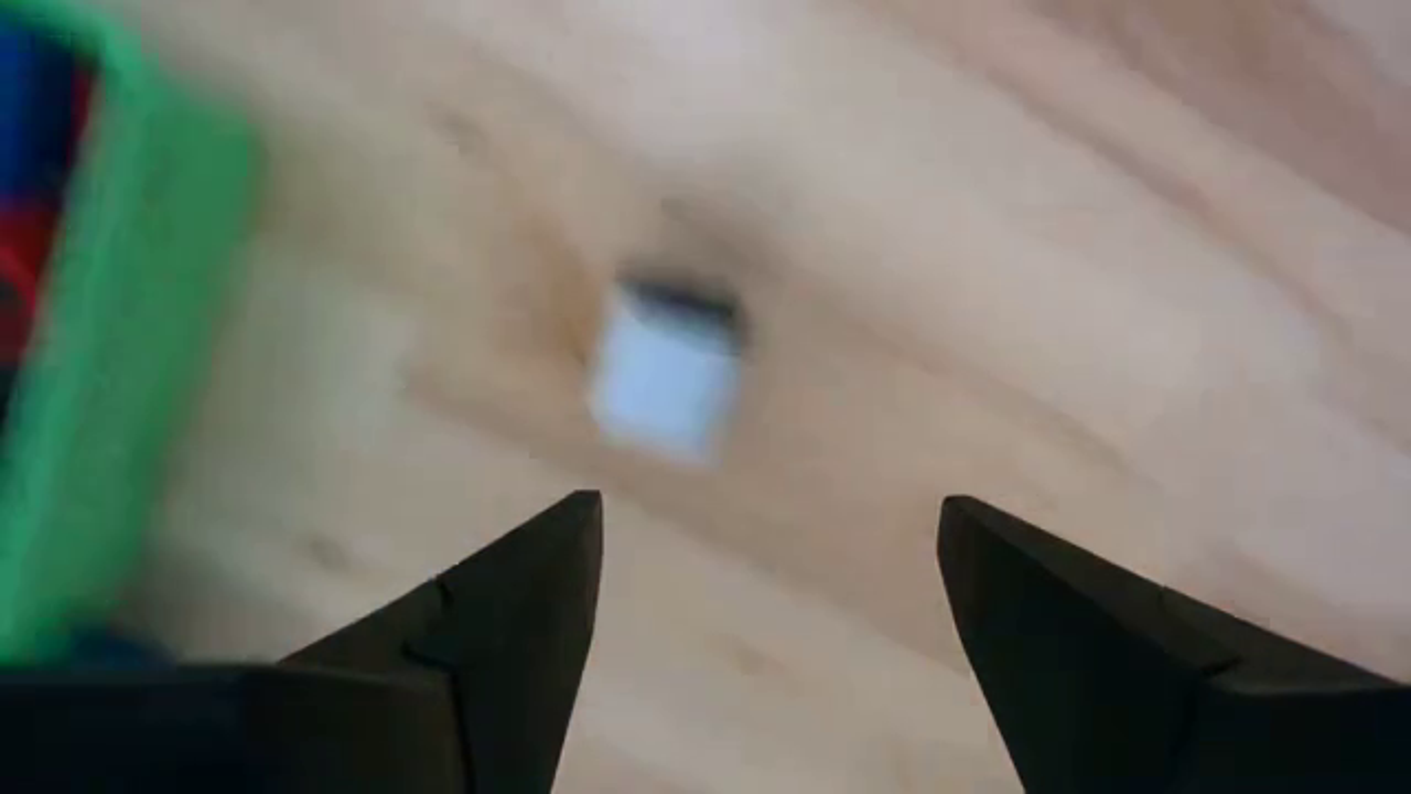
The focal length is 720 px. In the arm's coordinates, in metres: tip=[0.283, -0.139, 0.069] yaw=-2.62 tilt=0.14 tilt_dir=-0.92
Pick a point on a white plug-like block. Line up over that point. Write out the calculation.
White plug-like block: pixel (669, 349)
Spot straight below the gripper: (755, 407)
Gap right in the picture ≈ -0.020 m
Gap up in the picture ≈ 0.020 m
Picture right, in the arm's axes = (cos(yaw), sin(yaw)) = (cos(-2.62), sin(-2.62)) = (-0.867, -0.498)
Picture up, in the arm's axes = (-sin(yaw), cos(yaw)) = (0.498, -0.867)
Move = gap right * picture right + gap up * picture up = -0.020 * (-0.867, -0.498) + 0.020 * (0.498, -0.867) = (0.027, -0.007) m
Goal = tip + move = (0.283, -0.139) + (0.027, -0.007) = (0.310, -0.146) m
Distance to move = sqrt(0.027^2 + (-0.007)^2) = 0.028 m
Already lined up (within 0.02 m)? 0.028 >= 0.02, so no
